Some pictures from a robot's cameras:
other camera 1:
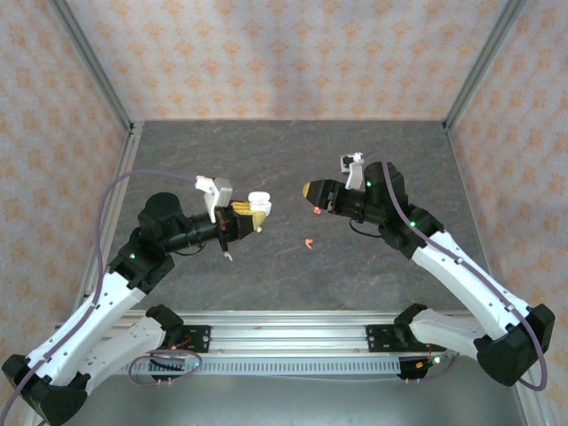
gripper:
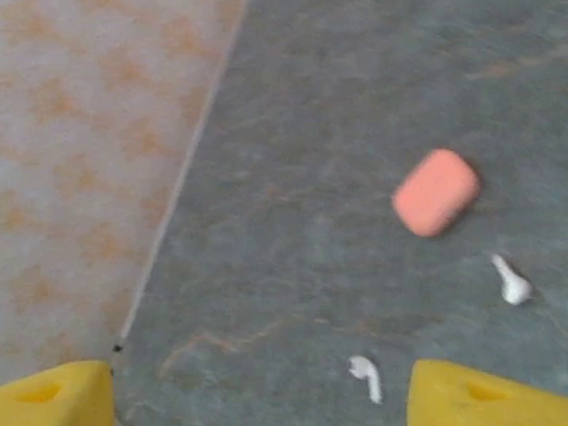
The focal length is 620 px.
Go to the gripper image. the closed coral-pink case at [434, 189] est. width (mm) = 61
